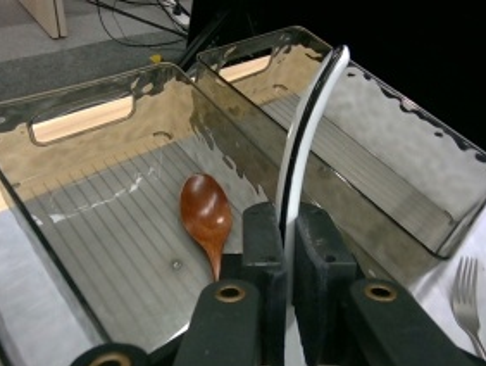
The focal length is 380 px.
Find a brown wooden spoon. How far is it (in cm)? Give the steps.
Location: (204, 202)
Endpoints: (192, 234), (229, 215)
Apparent span = sqrt((229 - 192)^2 + (234 - 215)^2) = 42 px
Real span ≈ 3.2 cm
Distance = focal length * real span / apparent span = 380 * 3.2 / 42 = 29.0 cm
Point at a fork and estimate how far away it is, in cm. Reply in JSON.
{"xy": [466, 280], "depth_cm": 34.1}
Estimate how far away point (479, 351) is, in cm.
29.8
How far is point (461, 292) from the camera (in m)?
0.33
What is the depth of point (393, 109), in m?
0.38
